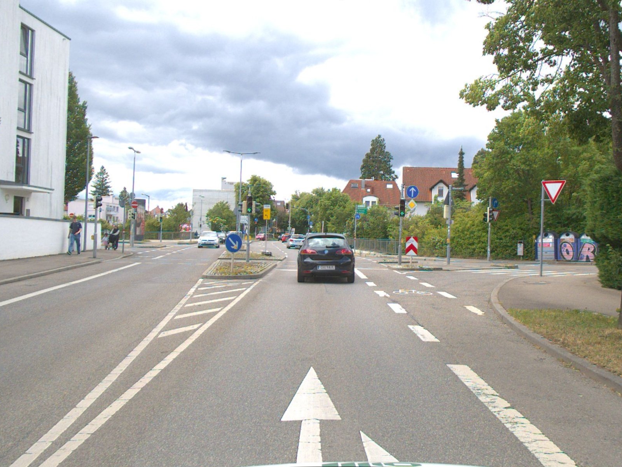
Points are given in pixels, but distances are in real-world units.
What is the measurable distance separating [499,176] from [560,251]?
5.62m

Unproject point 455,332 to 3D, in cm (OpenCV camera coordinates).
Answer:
(219, 144, 948)

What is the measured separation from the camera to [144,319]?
10.8 metres

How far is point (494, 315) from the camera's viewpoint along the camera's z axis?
11762 mm

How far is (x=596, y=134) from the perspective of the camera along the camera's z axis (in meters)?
10.2

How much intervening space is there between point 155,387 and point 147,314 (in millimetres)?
5456

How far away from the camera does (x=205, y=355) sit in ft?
25.4

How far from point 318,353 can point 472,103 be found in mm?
5528

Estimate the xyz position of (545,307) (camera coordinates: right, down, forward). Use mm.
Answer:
(4538, 1370, 11978)

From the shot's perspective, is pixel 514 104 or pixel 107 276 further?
pixel 107 276

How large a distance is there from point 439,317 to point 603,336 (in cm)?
334

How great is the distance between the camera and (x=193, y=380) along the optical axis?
21.2ft

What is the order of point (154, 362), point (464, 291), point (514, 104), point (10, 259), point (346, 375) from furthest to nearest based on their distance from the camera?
point (10, 259)
point (464, 291)
point (514, 104)
point (154, 362)
point (346, 375)

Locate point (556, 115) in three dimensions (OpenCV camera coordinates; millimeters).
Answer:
(4418, -2013, 11083)

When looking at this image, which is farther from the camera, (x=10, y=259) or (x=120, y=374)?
(x=10, y=259)

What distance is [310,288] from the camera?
649 inches

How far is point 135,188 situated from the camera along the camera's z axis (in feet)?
187

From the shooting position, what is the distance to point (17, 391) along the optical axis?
6034 mm

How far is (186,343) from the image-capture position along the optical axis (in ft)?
27.8

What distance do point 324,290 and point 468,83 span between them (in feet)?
22.3

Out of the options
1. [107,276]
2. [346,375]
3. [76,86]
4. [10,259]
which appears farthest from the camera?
[76,86]

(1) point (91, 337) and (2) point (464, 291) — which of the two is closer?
(1) point (91, 337)

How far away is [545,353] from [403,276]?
14016 mm
